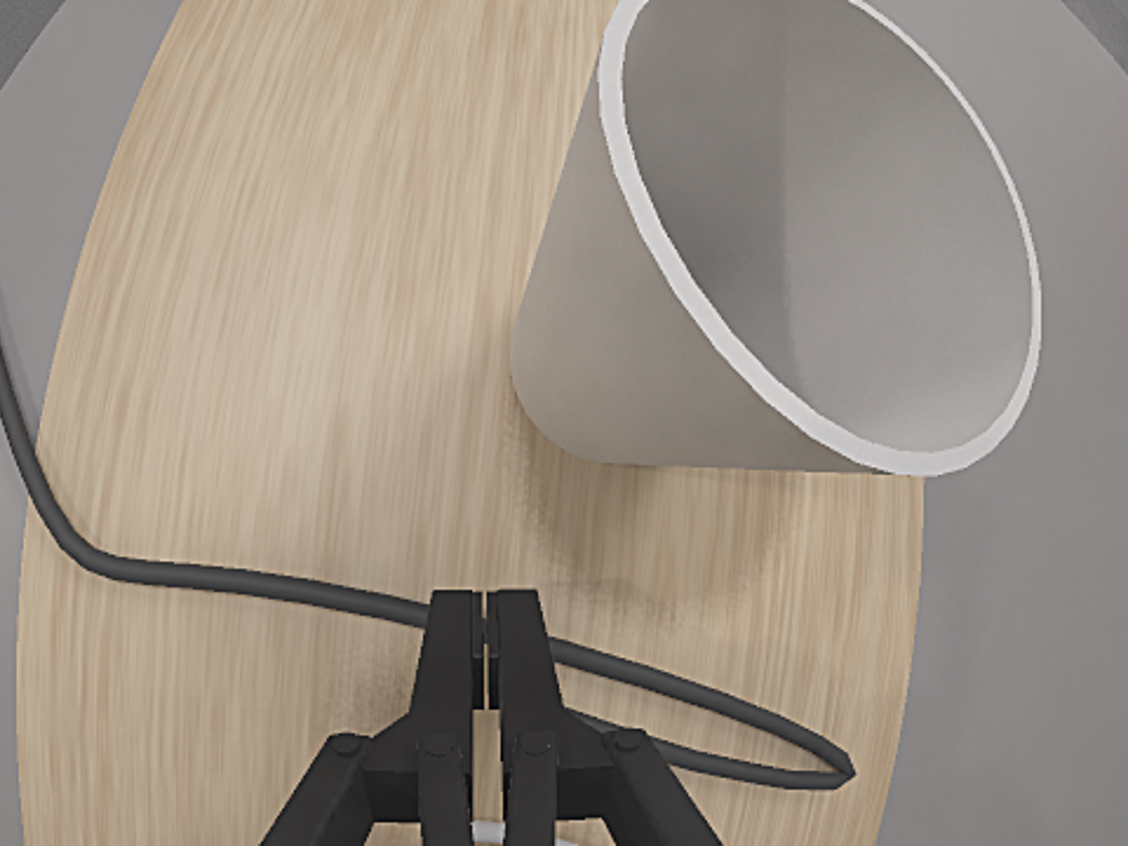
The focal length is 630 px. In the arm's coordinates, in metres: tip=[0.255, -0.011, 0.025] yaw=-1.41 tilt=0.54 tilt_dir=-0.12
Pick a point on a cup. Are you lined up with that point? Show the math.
Cup: pixel (788, 240)
Where the gripper would land: (466, 601)
Error right in the picture ≈ 0.073 m
Error up in the picture ≈ 0.085 m
Picture right, in the arm's axes = (cos(yaw), sin(yaw)) = (cos(-1.41), sin(-1.41)) = (0.160, -0.987)
Picture up, in the arm's axes = (-sin(yaw), cos(yaw)) = (0.987, 0.160)
Move = error right * picture right + error up * picture up = 0.073 * (0.160, -0.987) + 0.085 * (0.987, 0.160) = (0.096, -0.058) m
New position = tip + move = (0.255, -0.011) + (0.096, -0.058) = (0.351, -0.069) m
Distance to move = sqrt(0.096^2 + (-0.058)^2) = 0.112 m
Lined up (within 0.02 m)? 0.112 >= 0.02, so no
